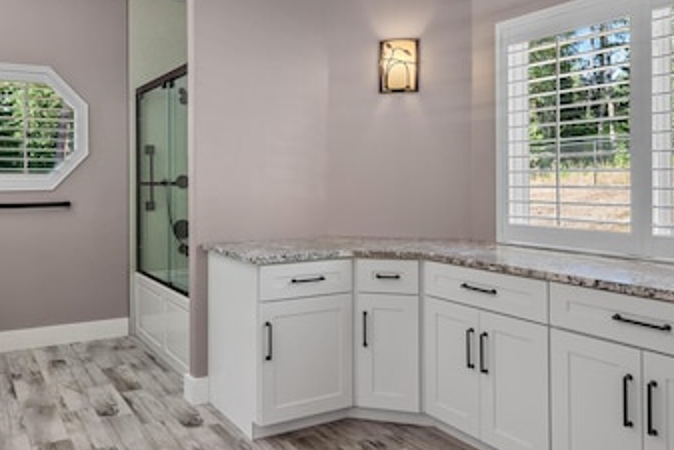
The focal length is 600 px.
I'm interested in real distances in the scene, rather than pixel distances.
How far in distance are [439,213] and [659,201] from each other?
114 centimetres

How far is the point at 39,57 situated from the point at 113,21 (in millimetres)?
626

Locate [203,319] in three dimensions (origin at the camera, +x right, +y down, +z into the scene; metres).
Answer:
(-0.75, 0.52, 3.31)

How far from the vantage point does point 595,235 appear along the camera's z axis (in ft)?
9.61

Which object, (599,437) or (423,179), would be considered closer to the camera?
(599,437)

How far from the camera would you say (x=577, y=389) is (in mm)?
2374

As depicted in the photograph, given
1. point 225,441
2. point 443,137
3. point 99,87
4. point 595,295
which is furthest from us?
point 99,87

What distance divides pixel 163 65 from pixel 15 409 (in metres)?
2.73

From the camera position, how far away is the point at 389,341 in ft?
10.0

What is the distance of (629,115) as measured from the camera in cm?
275

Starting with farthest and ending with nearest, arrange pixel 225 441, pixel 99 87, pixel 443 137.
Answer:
pixel 99 87, pixel 443 137, pixel 225 441

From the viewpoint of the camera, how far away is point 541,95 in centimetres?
309

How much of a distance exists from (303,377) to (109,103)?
2.66 m

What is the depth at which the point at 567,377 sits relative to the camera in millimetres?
2407

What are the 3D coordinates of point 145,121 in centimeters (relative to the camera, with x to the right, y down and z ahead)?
(-144, -78, 434)

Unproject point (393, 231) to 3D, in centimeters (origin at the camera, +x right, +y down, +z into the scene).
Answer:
(31, 3, 362)

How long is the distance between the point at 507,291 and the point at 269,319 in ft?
3.46

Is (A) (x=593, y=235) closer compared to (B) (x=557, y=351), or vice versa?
(B) (x=557, y=351)

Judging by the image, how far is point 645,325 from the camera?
2.15 meters

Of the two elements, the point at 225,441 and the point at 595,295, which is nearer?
the point at 595,295

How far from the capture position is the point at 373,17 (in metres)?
3.55

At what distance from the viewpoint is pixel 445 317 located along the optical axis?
2885 millimetres

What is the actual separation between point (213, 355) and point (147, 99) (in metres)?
2.06
